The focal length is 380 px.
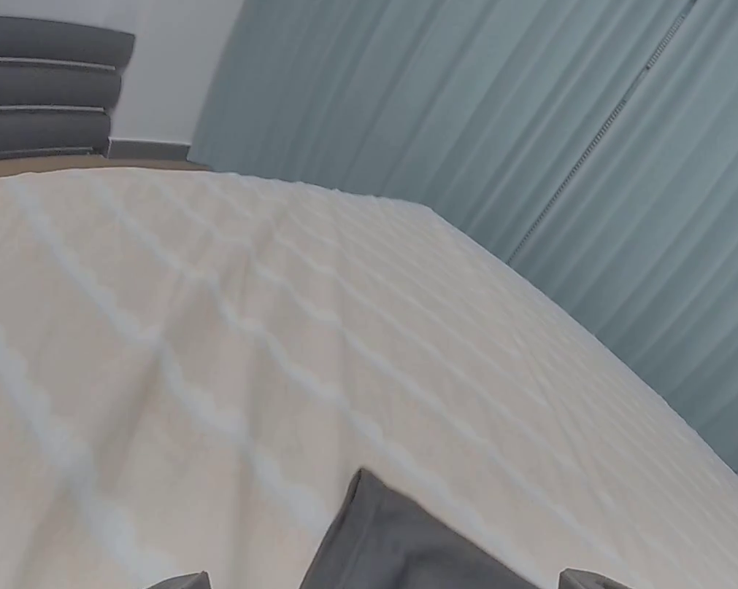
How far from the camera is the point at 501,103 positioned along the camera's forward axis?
1223 millimetres

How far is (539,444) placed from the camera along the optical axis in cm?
31.4

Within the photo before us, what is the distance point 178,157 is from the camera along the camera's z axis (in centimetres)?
188.8

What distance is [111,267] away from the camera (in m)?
0.245

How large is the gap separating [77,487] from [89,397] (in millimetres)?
50

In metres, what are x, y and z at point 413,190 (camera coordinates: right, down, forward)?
(0.160, -0.386, 1.415)

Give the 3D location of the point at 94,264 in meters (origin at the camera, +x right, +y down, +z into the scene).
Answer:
(-0.192, -0.031, 0.240)

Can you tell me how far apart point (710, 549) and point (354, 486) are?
54.2 cm

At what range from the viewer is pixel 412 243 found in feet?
2.219

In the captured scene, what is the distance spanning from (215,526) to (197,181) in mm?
434

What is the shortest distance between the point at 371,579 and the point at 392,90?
1.539 meters

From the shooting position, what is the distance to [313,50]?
1.511 metres

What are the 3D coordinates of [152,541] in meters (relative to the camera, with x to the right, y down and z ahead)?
(-0.087, 0.090, 0.113)

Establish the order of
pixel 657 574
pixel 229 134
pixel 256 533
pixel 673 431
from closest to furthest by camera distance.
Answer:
1. pixel 256 533
2. pixel 657 574
3. pixel 673 431
4. pixel 229 134

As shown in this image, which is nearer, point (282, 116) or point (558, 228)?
point (558, 228)

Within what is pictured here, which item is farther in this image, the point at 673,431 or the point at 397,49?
the point at 397,49

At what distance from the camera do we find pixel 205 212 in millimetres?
391

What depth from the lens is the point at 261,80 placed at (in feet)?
5.413

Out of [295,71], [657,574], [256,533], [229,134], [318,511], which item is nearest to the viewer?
[256,533]

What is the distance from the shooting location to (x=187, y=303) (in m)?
0.251

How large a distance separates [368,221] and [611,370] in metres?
0.601

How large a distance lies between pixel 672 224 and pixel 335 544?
4.576 feet

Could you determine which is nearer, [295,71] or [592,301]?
[592,301]
